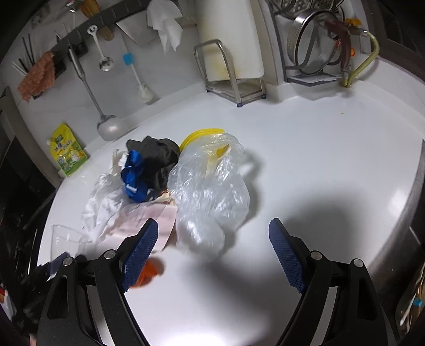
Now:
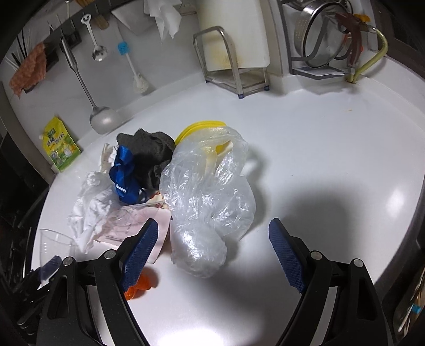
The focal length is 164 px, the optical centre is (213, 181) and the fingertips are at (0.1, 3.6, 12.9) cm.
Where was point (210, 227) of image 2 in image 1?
[210, 215]
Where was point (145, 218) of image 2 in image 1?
[151, 215]
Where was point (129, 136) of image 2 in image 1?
[138, 142]
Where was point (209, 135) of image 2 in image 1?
[211, 140]
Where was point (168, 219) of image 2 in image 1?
[174, 213]
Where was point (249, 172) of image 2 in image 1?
[246, 174]
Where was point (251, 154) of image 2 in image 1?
[249, 158]
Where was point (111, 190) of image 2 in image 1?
[121, 190]
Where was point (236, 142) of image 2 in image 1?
[233, 146]
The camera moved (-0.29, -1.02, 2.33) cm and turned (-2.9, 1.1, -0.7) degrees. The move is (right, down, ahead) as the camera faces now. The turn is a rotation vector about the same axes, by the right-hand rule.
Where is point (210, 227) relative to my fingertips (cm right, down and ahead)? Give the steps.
In image 1: (210, 215)
Lens distortion: small
Corrected for the turn = (210, 215) rotated by (2.9, -1.1, 0.7) degrees = (207, 206)
Disparity in y = 206 - 227 = -21 px
Pixels from centre = 206 - 181 = 25 px
Depth = (focal length × move down - pixels from centre × move ahead) / disparity = (164 × (-1.02) - 25 × 2.33) / (-21) = (-167.28 - 58.25) / (-21) = -225.53 / (-21) = 10.7 cm
Right of the camera = (x - centre x) × depth / focal length = (210 - 213) × 10.7 / 164 = -0.2 cm
Down from the camera = (y - centre y) × depth / focal length = (227 - 181) × 10.7 / 164 = 3.0 cm
From the fingertips = (right, down, depth) - fingertips = (-0.2, 3.0, 10.7) - (0.1, 3.6, 12.9) = (-0.3, -0.6, -2.2) cm
If I closed now, would that point be between the fingertips? maybe
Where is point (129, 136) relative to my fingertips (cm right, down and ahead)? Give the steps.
In image 1: (138, 142)
Lens distortion: too large to triangulate
Depth by eye ≈ 20.4 cm
Right of the camera ≈ -11.8 cm
Down from the camera ≈ -6.4 cm
From the fingertips = (right, down, depth) - fingertips = (-11.8, -6.4, 20.4) - (0.1, 3.6, 12.9) = (-11.9, -10.0, 7.5) cm
If I closed now, would that point be between the fingertips? no
